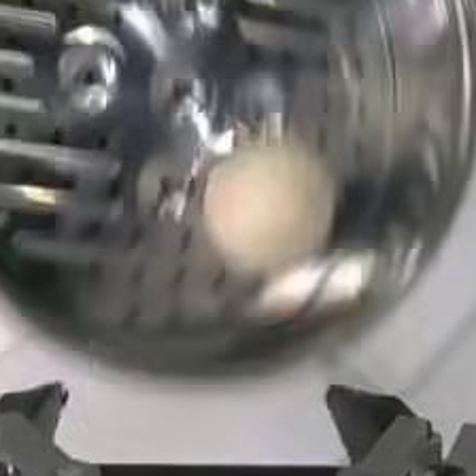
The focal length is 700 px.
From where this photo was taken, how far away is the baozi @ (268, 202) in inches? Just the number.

15.9

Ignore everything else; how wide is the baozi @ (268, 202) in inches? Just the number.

3.1

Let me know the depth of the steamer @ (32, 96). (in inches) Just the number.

15.1

